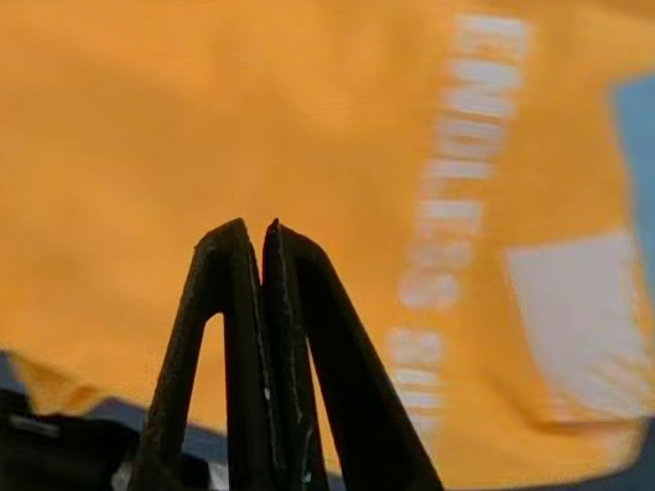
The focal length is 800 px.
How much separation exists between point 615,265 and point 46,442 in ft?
1.898

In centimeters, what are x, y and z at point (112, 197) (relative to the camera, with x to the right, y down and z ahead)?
(-5.0, -1.1, 18.2)

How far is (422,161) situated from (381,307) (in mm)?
37

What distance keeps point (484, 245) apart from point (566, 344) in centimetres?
3.0

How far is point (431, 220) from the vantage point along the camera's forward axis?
184 mm

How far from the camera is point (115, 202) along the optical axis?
0.597 feet

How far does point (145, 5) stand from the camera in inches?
6.46

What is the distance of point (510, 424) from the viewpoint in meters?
0.195

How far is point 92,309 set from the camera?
0.194m

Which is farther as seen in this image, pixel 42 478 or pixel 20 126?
pixel 42 478

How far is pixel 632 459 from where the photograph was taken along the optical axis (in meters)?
0.239

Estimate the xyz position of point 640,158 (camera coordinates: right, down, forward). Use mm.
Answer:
(62, -17, 175)

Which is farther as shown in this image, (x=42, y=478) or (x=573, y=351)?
(x=42, y=478)

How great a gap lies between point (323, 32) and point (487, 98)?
3.6 centimetres

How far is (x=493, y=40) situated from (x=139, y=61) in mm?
72

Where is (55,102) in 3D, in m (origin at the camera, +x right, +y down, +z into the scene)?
(-0.060, -0.032, 0.171)

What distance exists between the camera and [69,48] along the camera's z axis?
0.166 metres

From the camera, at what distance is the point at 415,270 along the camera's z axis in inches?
7.46

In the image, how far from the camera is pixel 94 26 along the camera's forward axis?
16.5 centimetres
